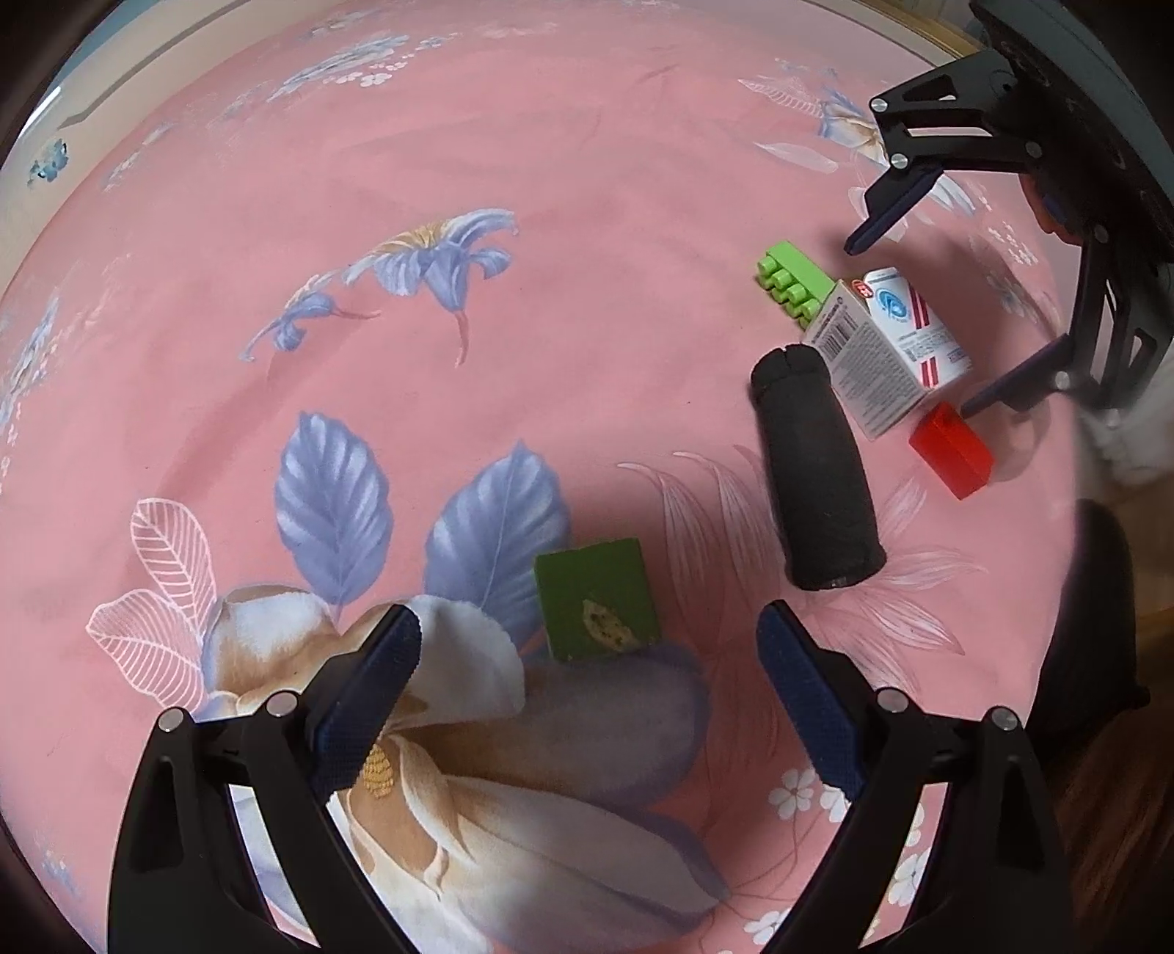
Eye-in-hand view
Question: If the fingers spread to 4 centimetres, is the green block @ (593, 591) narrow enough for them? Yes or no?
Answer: Yes

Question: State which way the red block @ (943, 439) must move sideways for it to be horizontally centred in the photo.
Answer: Left

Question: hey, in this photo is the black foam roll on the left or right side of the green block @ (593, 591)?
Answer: Right

